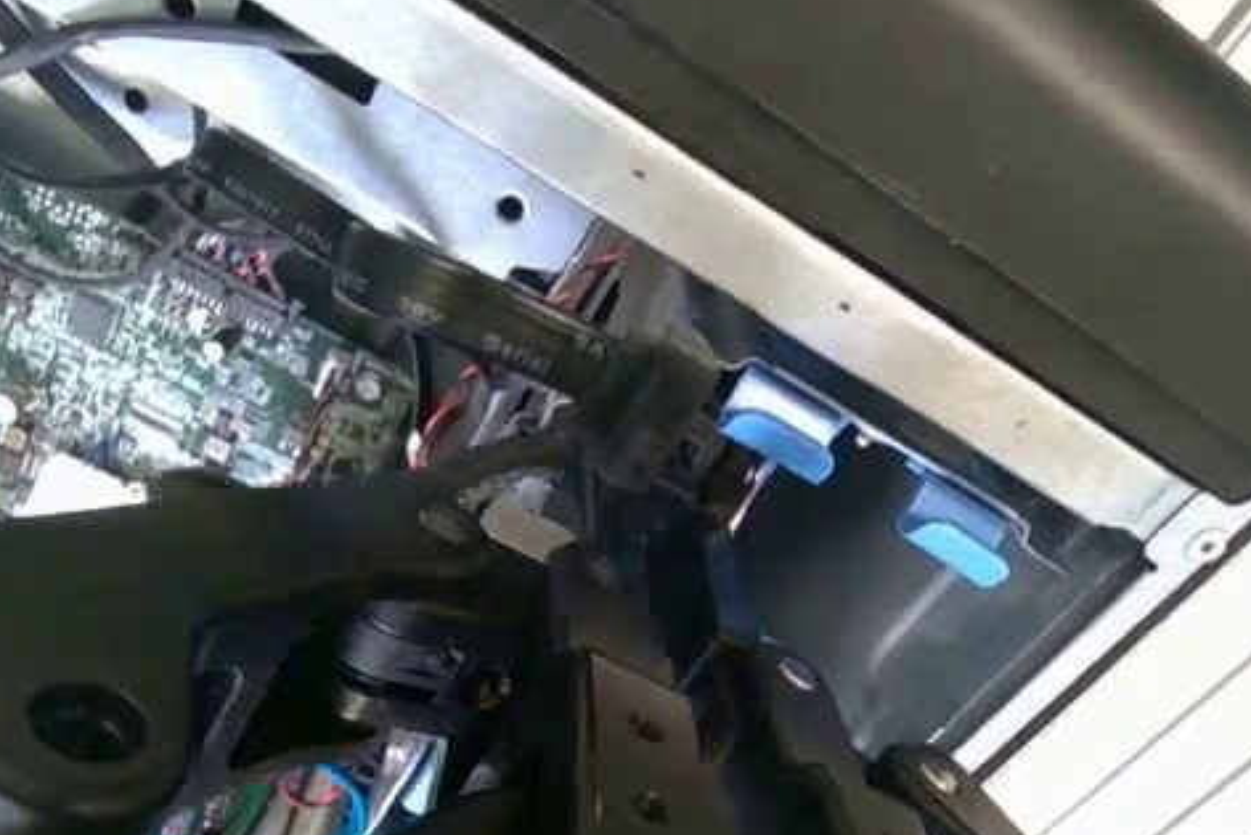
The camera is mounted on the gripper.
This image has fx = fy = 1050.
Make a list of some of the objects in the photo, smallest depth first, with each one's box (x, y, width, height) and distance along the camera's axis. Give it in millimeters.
1. blue plastic clip: [721, 366, 124, 119], 141 mm
2. blue plastic clip: [896, 474, 116, 117], 146 mm
3. thin black cable: [148, 172, 146, 82], 261 mm
4. thin black cable: [398, 329, 31, 124], 283 mm

